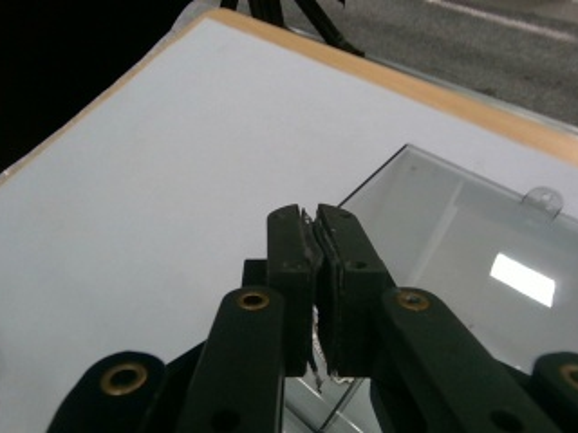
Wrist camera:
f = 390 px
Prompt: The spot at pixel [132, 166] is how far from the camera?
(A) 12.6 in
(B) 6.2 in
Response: (A)

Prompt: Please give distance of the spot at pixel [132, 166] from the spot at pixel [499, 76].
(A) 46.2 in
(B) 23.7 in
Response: (A)

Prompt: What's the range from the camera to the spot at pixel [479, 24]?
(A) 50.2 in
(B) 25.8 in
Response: (A)

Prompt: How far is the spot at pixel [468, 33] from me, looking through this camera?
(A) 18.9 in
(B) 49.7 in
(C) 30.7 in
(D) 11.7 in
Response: (B)

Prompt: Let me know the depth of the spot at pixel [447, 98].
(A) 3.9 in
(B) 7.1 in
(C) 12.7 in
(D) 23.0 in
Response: (C)

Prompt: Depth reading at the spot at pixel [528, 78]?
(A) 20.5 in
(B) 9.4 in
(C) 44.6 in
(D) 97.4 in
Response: (C)

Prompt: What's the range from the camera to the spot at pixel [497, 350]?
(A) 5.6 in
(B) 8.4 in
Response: (B)

